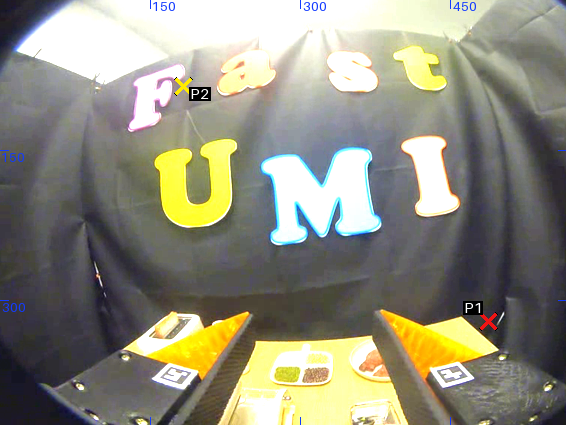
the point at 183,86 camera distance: 0.777 m
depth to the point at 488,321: 0.614 m
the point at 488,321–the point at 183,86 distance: 1.597 m
